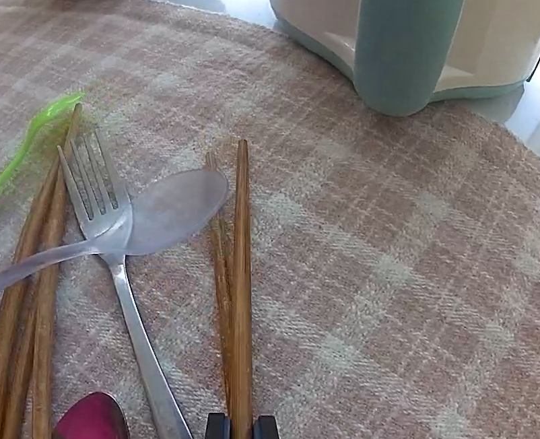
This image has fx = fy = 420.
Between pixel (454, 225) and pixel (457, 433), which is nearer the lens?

pixel (457, 433)

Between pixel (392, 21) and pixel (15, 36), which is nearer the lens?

pixel (392, 21)

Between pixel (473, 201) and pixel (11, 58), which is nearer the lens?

pixel (473, 201)

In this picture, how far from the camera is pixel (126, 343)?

13.6 centimeters

